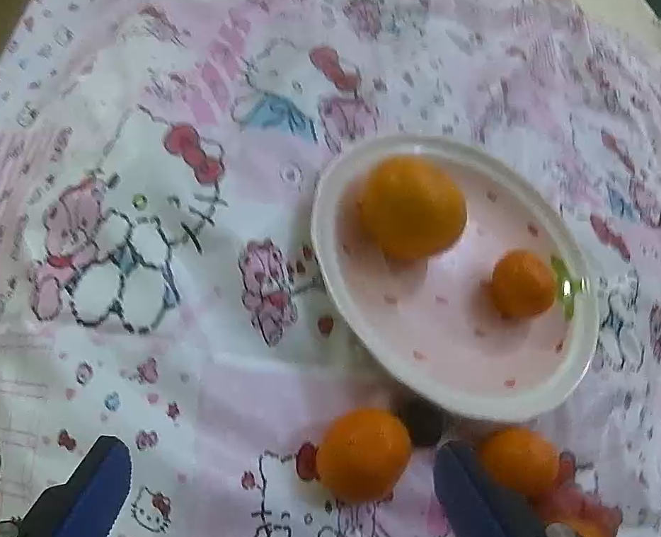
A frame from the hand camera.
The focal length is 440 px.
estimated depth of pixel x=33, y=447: 0.141 m
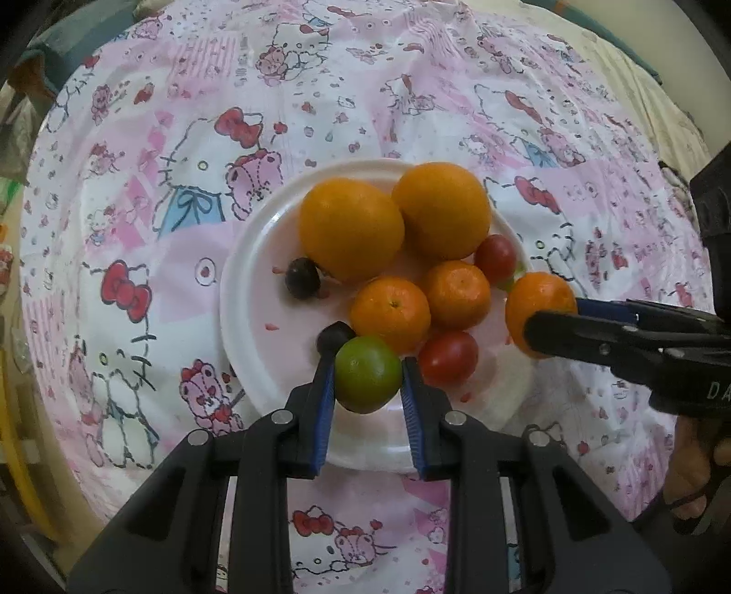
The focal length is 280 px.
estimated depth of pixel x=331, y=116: 0.197 m
